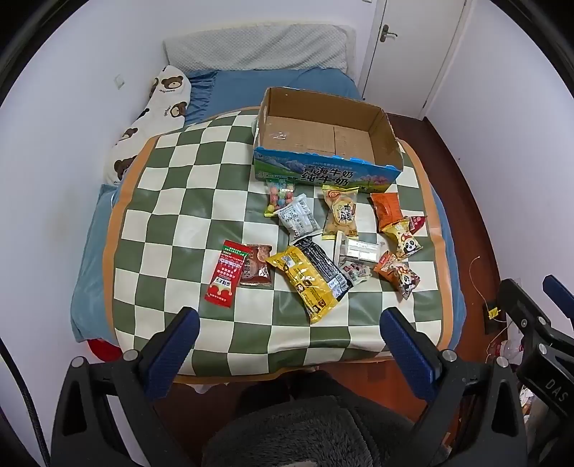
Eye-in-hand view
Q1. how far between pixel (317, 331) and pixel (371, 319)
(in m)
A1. 0.114

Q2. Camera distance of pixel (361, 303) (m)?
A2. 0.422

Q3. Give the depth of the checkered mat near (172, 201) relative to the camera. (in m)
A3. 0.465

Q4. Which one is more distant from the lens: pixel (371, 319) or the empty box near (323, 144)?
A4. empty box near (323, 144)

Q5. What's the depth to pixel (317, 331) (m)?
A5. 0.397

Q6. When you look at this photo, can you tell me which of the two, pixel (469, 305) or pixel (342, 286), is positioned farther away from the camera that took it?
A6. pixel (469, 305)

